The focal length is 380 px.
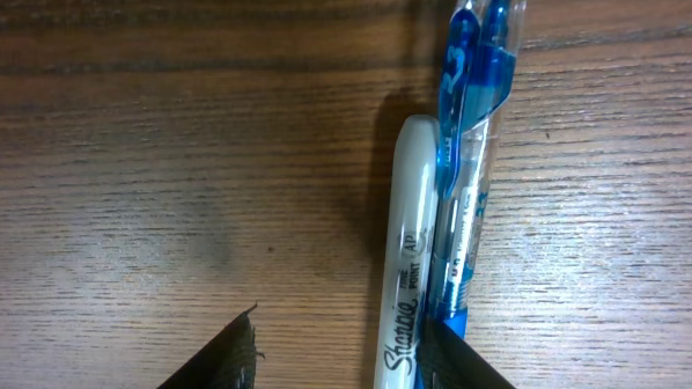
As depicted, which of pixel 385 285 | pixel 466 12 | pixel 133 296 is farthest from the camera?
pixel 133 296

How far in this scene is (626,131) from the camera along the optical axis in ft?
0.286

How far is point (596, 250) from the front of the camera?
0.326 feet

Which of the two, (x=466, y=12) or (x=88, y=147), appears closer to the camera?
(x=466, y=12)

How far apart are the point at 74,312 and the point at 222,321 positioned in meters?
0.053

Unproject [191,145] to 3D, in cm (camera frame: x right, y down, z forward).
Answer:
(-4.0, -1.3, 9.7)

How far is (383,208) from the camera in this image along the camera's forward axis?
9.9 cm

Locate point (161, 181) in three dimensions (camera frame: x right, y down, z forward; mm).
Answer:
(-51, -4, 102)

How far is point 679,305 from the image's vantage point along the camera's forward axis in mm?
104

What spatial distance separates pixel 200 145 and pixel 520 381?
0.121 m

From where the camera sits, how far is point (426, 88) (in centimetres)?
8.6

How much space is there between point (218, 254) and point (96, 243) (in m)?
0.039

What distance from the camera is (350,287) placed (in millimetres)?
111

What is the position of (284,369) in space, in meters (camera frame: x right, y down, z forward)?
(-0.021, 0.060, 0.128)

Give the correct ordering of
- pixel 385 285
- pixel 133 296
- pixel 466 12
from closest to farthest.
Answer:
pixel 466 12 → pixel 385 285 → pixel 133 296

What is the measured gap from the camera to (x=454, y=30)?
77mm

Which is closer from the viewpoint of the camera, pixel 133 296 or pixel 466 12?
pixel 466 12

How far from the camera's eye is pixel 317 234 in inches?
4.11

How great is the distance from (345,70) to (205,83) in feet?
0.112

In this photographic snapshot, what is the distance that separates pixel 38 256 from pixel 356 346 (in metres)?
0.106

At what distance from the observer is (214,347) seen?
7.3 centimetres

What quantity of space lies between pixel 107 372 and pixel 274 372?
2.58 inches
